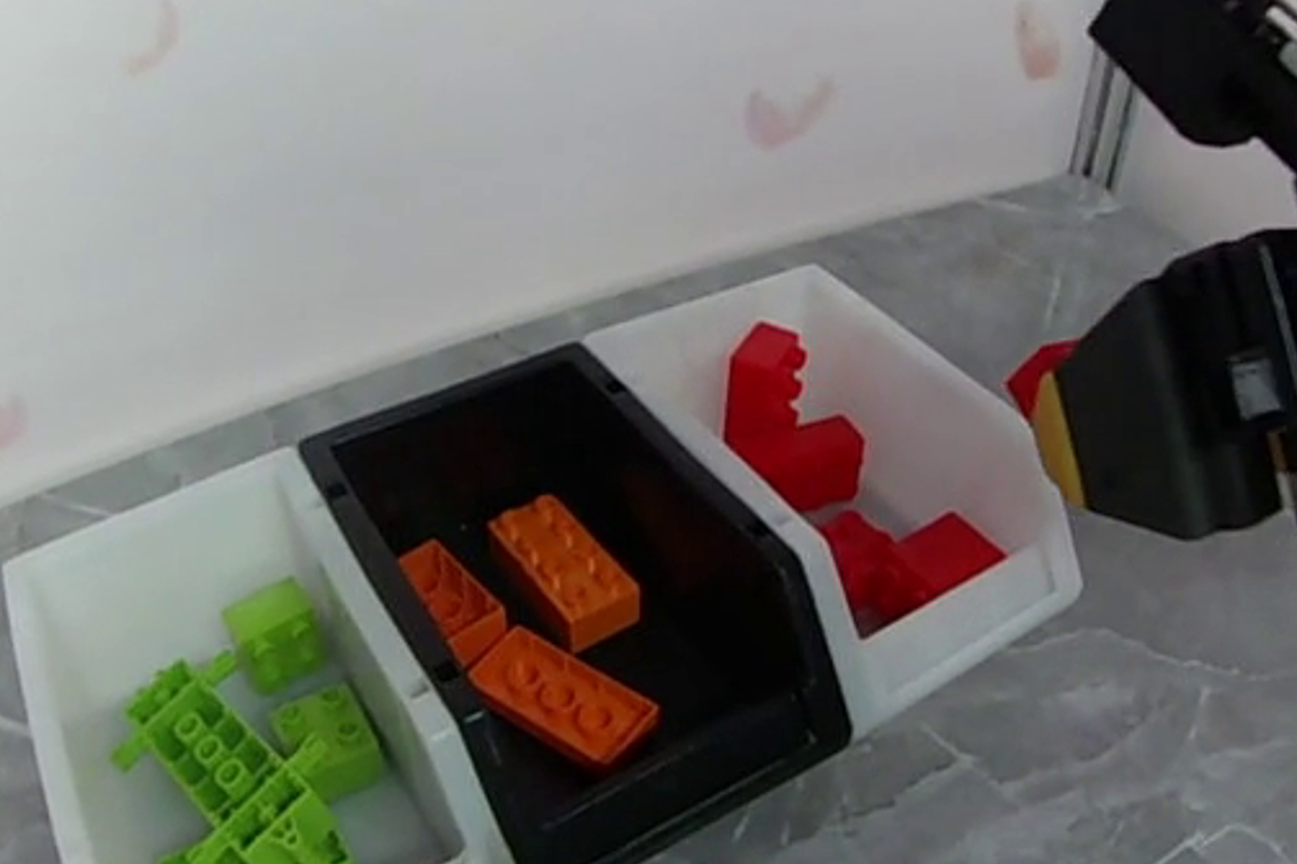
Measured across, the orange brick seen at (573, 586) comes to 3.5 cm.
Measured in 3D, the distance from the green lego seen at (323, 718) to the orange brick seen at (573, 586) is 10.6 cm.
